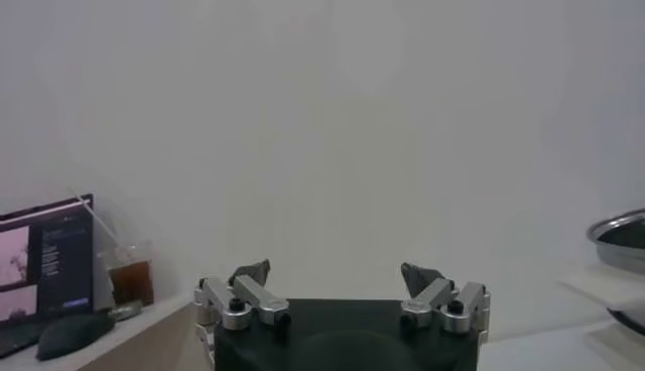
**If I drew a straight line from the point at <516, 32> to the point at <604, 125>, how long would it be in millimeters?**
228

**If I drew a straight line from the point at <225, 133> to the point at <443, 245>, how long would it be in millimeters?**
486

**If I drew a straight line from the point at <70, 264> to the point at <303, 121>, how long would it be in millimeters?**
563

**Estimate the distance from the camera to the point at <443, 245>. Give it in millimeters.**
616

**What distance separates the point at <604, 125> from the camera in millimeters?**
585

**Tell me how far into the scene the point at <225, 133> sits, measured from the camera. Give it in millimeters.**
688

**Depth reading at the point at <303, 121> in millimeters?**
665

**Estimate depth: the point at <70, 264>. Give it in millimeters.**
677

